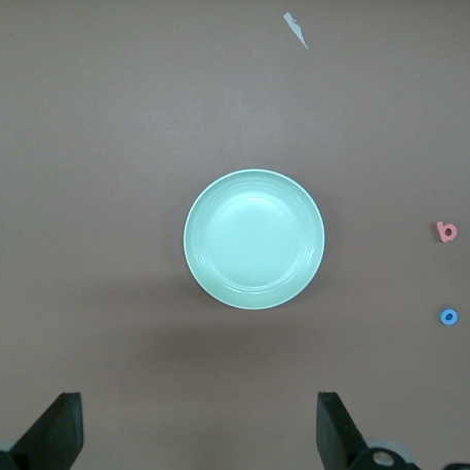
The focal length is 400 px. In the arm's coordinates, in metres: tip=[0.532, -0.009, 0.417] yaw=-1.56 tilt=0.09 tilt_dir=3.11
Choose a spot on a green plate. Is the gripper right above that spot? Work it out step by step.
Green plate: at (253, 230)
Where the gripper would land: (219, 243)
Gap right in the picture ~ 0.050 m
Gap up in the picture ~ 0.018 m
Picture right, in the arm's axes = (cos(yaw), sin(yaw)) = (cos(-1.56), sin(-1.56)) = (0.011, -1.000)
Picture up, in the arm's axes = (-sin(yaw), cos(yaw)) = (1.000, 0.011)
Move = gap right * picture right + gap up * picture up = 0.050 * (0.011, -1.000) + 0.018 * (1.000, 0.011) = (0.019, -0.050) m
New position = tip + move = (0.532, -0.009) + (0.019, -0.050) = (0.551, -0.059) m
Length of the move = sqrt(0.019**2 + (-0.050)**2) = 0.053 m
Lined up (within 0.02 m)? 0.053 >= 0.02, so no
